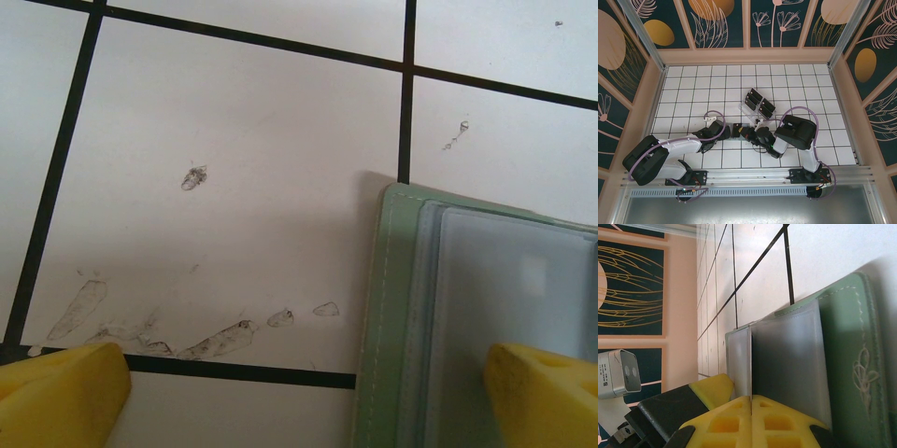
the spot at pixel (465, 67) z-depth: 5 in
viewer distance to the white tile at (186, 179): 4 in
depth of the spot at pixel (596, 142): 5 in
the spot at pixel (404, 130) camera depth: 5 in
